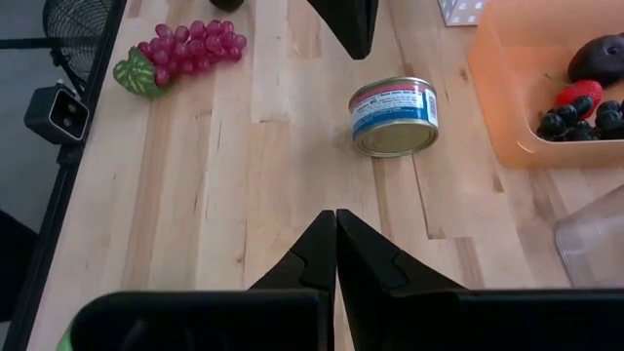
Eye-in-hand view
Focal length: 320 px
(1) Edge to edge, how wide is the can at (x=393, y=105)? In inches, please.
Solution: Probably around 2.9 inches.
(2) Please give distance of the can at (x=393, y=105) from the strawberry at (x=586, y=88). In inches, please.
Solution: approx 9.0 inches
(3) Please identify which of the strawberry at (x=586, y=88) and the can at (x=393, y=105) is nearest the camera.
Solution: The can, by the look of it.
